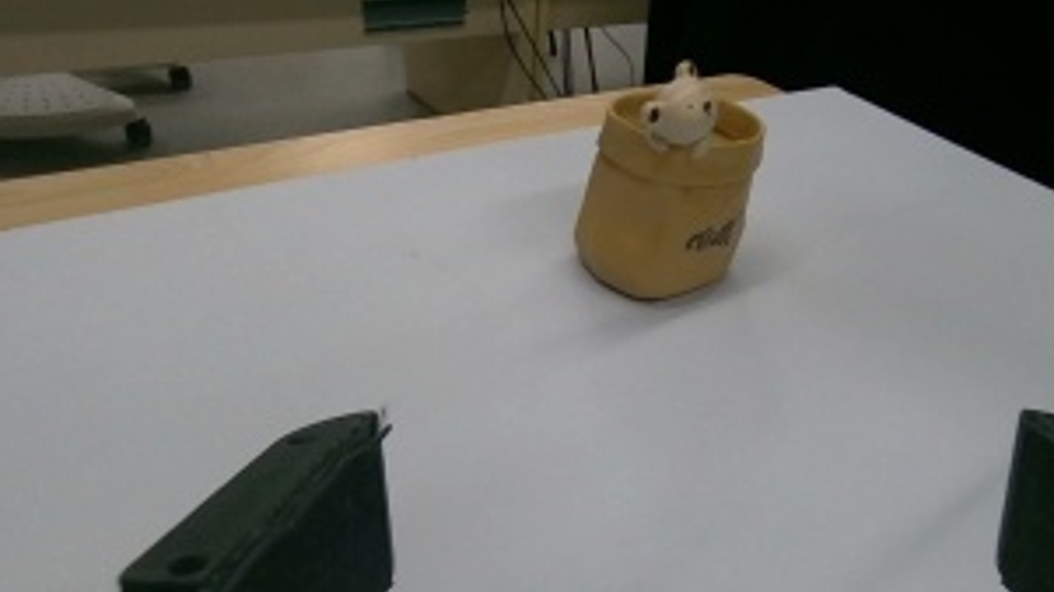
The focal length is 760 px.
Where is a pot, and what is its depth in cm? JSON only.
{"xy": [670, 197], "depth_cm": 33.2}
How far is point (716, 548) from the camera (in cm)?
26.0
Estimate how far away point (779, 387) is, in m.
0.331
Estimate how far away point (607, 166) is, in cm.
34.3
